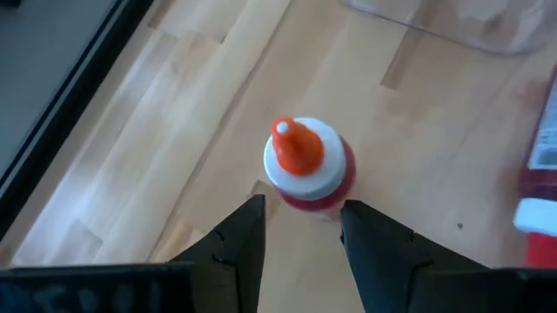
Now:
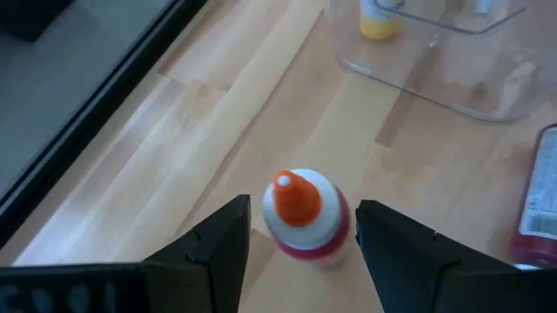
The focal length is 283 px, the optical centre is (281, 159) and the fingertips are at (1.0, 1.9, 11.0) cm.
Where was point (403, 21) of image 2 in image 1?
out of view
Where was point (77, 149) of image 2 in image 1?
[76, 112]
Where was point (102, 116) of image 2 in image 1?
[98, 75]
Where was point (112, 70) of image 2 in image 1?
[99, 27]
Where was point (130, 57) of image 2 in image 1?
[115, 12]
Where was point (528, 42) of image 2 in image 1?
out of view
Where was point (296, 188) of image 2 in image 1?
[297, 136]
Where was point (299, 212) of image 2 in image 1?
[301, 161]
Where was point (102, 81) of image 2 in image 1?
[90, 38]
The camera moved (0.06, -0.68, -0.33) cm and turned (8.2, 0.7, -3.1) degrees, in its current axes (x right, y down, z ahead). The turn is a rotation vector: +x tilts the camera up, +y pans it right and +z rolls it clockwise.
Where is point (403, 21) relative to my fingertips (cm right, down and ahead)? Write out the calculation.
Match in image 1: out of view, so can't triangulate
Depth ≈ 23.5 cm
Right of the camera ≈ 10.3 cm
Down from the camera ≈ -11.6 cm
From the fingertips = (right, down, depth) - fingertips = (10.3, -11.6, 23.5) - (1.0, 1.9, 11.0) = (9.3, -13.5, 12.5) cm
Between the fingers? no
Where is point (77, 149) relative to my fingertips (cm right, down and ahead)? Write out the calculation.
Match in image 1: (76, 112)
Lens distortion: small
Without the rotation = (76, 112) rotated by (-8.2, -0.7, 3.1) degrees = (76, 142)
Shift in y = 142 - 149 = -7 px, too small to triangulate
Depth ≈ 25.7 cm
Right of the camera ≈ -18.8 cm
Down from the camera ≈ -0.9 cm
From the fingertips = (right, down, depth) - fingertips = (-18.8, -0.9, 25.7) - (1.0, 1.9, 11.0) = (-19.8, -2.8, 14.7) cm
Between the fingers? no
